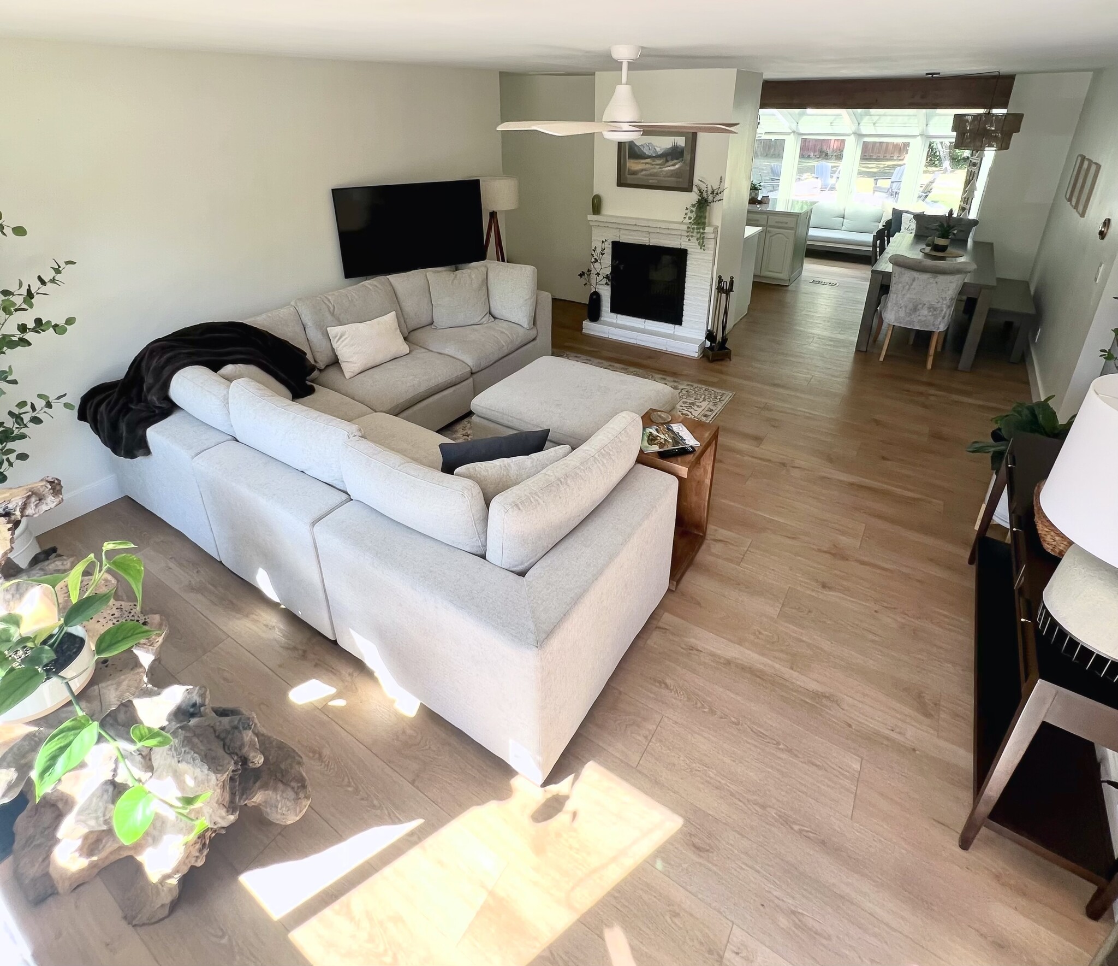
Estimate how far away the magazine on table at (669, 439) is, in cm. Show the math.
Endpoints: (640, 448), (699, 443)
Physical span ≈ 26.1 cm
Span in pixels = √((699 − 640)² + (448 − 443)²) = 59 px
Focal length ≈ 640 px
Distance from the camera = focal length × physical span / span in pixels = 640 × 26.1 / 59 = 283.1 cm
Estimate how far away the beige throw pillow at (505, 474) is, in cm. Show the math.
Endpoints: (453, 474), (571, 450)
Physical span ≈ 41.0 cm
Span in pixels = √((571 − 453)² + (474 − 450)²) = 120 px
Distance from the camera = focal length × physical span / span in pixels = 640 × 41.0 / 120 = 218.7 cm
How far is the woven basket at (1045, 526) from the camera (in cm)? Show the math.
Endpoints: (1034, 488), (1063, 557)
Physical span ≈ 21.2 cm
Span in pixels = √((1063 − 1034)² + (557 − 488)²) = 75 px
Distance from the camera = focal length × physical span / span in pixels = 640 × 21.2 / 75 = 180.9 cm
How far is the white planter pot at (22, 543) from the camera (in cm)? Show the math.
Endpoints: (33, 518), (20, 567)
Physical span ≈ 21.5 cm
Span in pixels = √((33 − 20)² + (567 − 518)²) = 51 px
Distance from the camera = focal length × physical span / span in pixels = 640 × 21.5 / 51 = 269.8 cm
